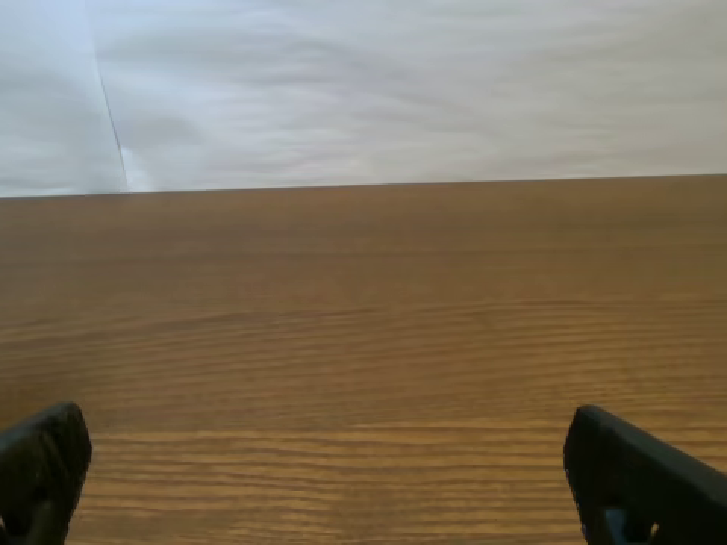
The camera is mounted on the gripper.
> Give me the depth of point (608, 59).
60 centimeters
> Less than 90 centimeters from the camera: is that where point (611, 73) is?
yes
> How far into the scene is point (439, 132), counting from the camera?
63 centimeters
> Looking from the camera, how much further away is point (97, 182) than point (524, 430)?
30 centimeters
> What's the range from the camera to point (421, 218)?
57 centimeters
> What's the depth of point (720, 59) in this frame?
61 centimeters
